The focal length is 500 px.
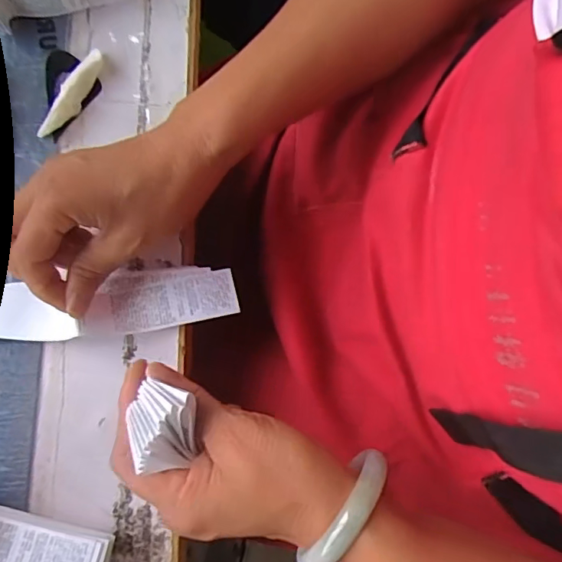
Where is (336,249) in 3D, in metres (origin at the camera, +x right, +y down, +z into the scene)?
(0.043, -0.024, 0.386)

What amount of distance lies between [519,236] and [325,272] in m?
0.176

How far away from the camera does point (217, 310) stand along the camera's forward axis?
32.8cm

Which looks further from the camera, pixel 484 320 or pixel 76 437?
pixel 76 437

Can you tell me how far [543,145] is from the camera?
0.678 feet

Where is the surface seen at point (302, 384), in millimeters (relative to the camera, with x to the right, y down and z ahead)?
(16, 75, 366)

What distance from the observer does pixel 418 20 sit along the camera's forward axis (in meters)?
0.308

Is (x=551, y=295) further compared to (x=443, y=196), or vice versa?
(x=443, y=196)

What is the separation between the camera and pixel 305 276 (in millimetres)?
389

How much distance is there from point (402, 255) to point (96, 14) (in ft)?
0.952

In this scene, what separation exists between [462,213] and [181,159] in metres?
0.152

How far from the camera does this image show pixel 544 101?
0.672ft

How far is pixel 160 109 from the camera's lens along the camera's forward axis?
0.362 m

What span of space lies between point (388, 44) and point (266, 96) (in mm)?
97

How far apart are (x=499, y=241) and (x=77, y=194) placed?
21.0cm

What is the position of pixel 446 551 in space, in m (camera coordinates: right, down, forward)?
(0.083, 0.136, 0.253)

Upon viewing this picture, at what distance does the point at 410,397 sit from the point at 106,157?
0.230m

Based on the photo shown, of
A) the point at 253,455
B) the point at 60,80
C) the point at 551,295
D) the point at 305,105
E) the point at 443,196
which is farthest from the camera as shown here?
the point at 60,80

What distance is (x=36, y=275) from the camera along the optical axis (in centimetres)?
27.7

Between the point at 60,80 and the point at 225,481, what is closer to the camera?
the point at 225,481

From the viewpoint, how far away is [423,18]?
30.9cm

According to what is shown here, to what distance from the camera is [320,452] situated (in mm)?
253

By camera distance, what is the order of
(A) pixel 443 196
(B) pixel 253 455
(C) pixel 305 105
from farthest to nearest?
(C) pixel 305 105
(A) pixel 443 196
(B) pixel 253 455
